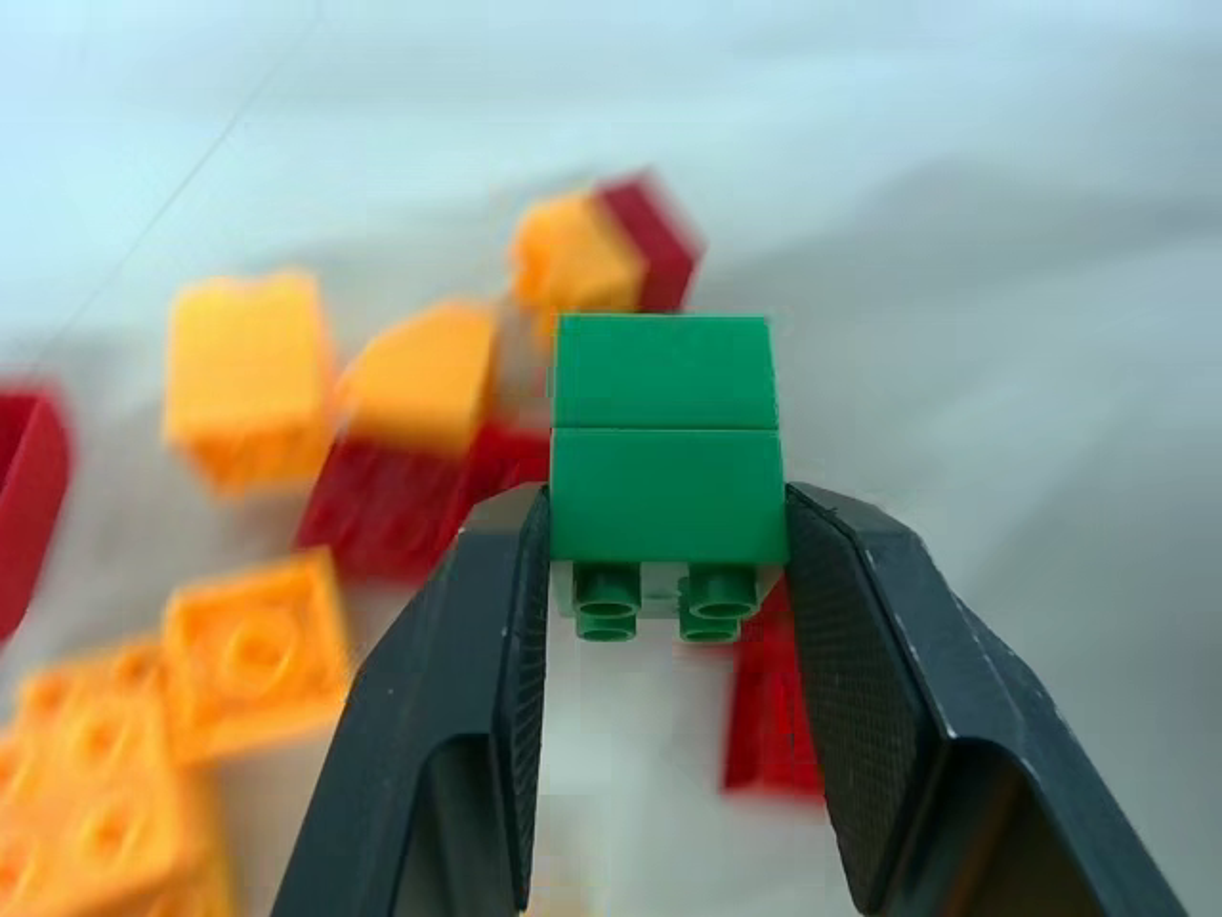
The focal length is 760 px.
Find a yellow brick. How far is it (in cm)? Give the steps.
Position in the image: (256, 640)
Endpoints: (168, 677), (345, 636)
Apparent size = √((345 − 168)² + (677 − 636)²) = 182 px
True size ≈ 3.1 cm
Depth = focal length × true size ÷ apparent size = 760 × 3.1 ÷ 182 = 12.9 cm
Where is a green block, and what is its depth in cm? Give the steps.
Position in the image: (631, 371)
Endpoints: (554, 372), (774, 372)
Apparent size = 774 − 554 = 220 px
True size ≈ 3.0 cm
Depth = focal length × true size ÷ apparent size = 760 × 3.0 ÷ 220 = 10.4 cm
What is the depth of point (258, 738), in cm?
12.8
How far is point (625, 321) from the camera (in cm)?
10.7
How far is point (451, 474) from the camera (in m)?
0.158
